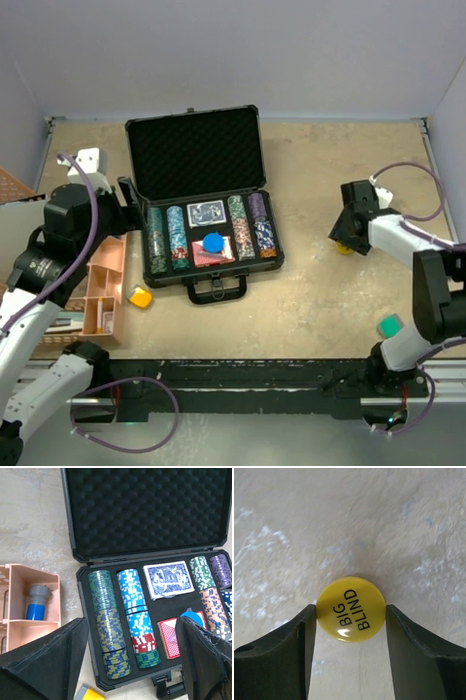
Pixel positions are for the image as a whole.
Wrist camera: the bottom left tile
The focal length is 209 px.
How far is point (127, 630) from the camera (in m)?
0.35
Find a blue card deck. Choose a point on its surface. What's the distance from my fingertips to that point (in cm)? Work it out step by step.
Where the fingertips would meet: pixel (132, 621), depth: about 14.8 cm
Blue card deck: pixel (167, 579), depth: about 39.4 cm
Ahead = object depth - fingertip depth = 39.4 - 14.8 = 24.6 cm
Right of the fingertips: about 5.4 cm
Down from the fingertips: about -3.8 cm
Total distance = sqrt(ahead^2 + right^2 + down^2) = sqrt(24.6^2 + 5.4^2 + (-3.8)^2) = 25.5 cm
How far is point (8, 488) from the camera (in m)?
0.42
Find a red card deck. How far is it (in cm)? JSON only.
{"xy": [170, 637], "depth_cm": 36.1}
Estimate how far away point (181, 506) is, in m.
0.42
